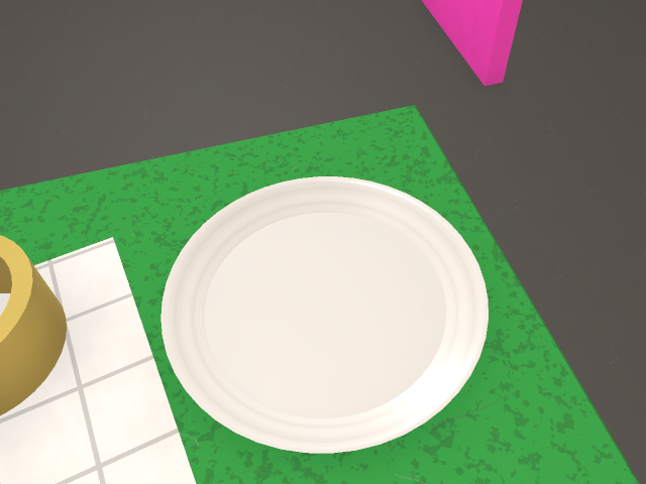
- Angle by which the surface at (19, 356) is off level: 90°
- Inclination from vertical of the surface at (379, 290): 90°
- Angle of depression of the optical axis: 51°
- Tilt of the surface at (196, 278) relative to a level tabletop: 29°
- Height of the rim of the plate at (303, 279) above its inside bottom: 1 centimetre
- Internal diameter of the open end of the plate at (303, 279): 18 centimetres
